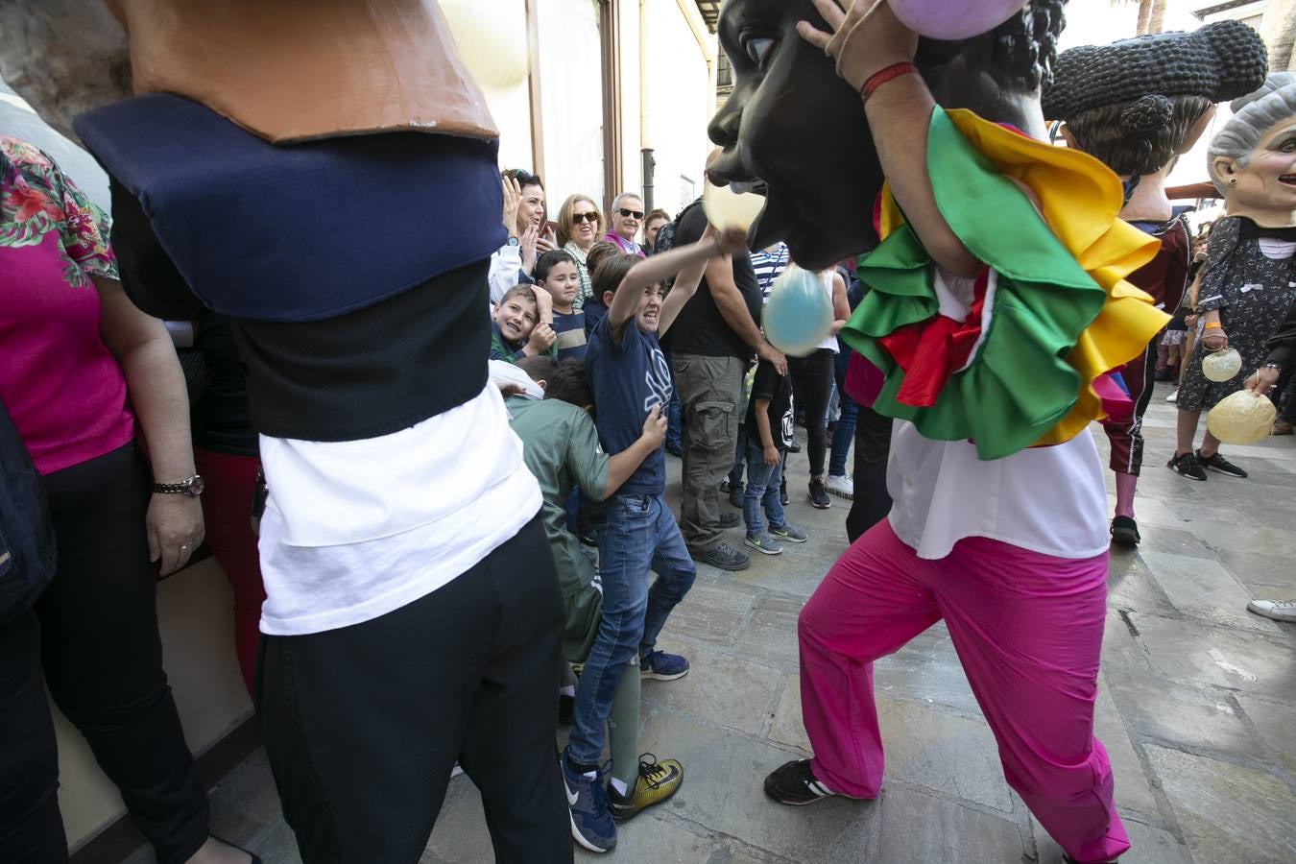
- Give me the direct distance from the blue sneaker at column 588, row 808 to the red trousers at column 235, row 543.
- 0.98m
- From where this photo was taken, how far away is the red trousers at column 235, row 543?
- 1.65m
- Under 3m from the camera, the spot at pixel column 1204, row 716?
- yes
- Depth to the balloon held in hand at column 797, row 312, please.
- 1.63m
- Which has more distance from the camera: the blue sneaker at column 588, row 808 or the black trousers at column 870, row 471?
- the black trousers
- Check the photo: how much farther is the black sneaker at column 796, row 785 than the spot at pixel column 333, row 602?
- 0.83m
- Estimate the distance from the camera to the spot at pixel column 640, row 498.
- 1.78m
